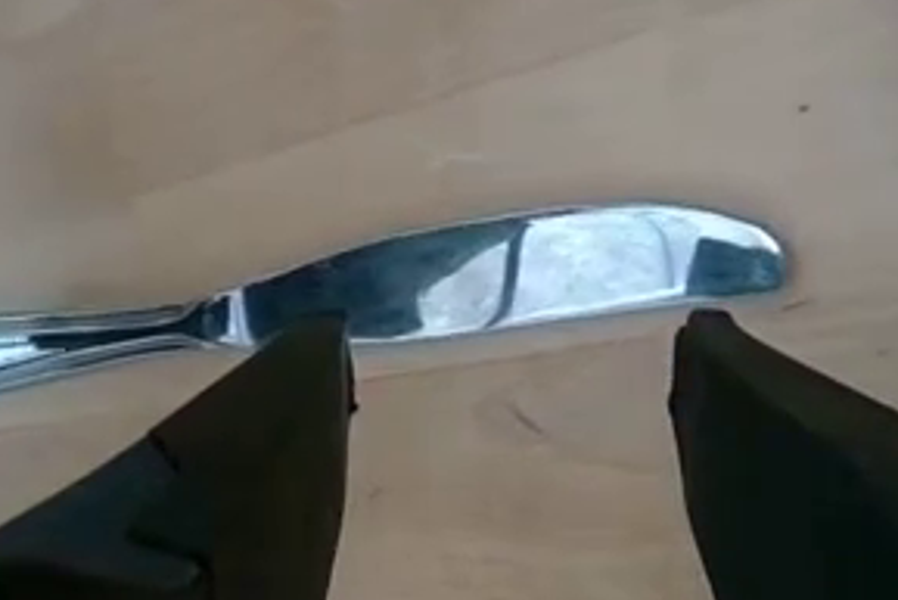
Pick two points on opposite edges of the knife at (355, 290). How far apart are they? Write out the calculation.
Physical size ≈ 1.7 cm
Opposite edges: (350, 253), (363, 343)
Size in the image = √((363 − 350)² + (343 − 253)²) = 91 px
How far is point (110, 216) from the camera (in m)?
0.230
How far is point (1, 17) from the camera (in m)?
0.254
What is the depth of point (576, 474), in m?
0.163
